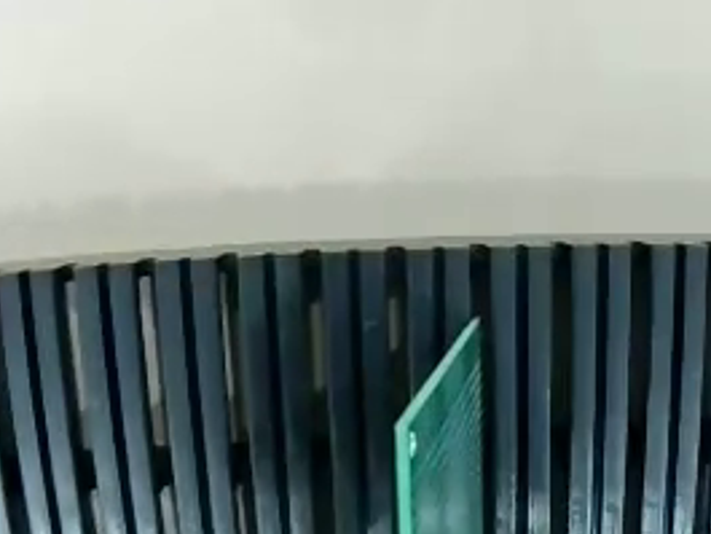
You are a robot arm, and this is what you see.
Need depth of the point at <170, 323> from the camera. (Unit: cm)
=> about 18.1cm
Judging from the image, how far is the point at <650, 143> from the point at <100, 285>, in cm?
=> about 11.7cm
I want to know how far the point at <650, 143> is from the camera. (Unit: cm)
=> about 19.9cm
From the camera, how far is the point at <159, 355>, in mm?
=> about 184mm
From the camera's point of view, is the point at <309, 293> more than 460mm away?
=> no
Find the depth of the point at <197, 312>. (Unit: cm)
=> about 18.1cm
